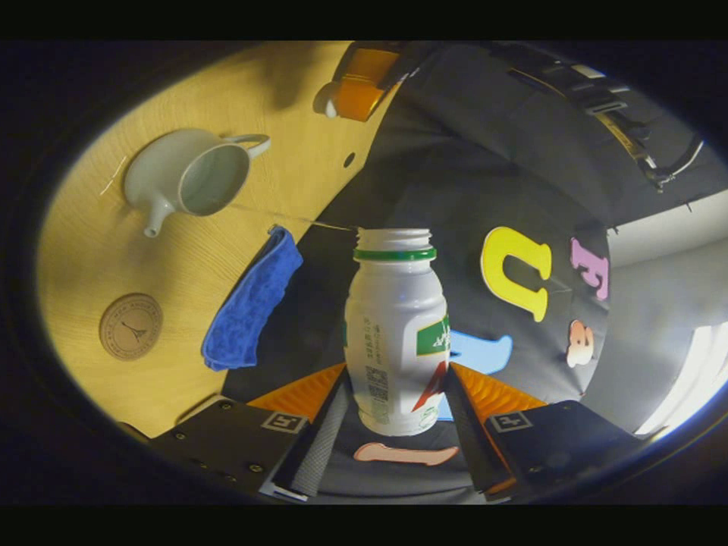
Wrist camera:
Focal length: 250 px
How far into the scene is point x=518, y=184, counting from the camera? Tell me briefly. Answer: The estimated depth of point x=518, y=184 from the camera is 71 centimetres.
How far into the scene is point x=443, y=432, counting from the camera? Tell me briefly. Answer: The estimated depth of point x=443, y=432 from the camera is 40 centimetres.
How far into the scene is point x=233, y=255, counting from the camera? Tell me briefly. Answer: The estimated depth of point x=233, y=255 from the camera is 29 centimetres.
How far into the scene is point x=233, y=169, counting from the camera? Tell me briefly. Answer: The estimated depth of point x=233, y=169 from the camera is 15 centimetres.
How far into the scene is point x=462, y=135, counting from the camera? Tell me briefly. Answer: The estimated depth of point x=462, y=135 from the camera is 71 centimetres.
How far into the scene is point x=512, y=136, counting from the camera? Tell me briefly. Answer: The estimated depth of point x=512, y=136 from the camera is 69 centimetres.
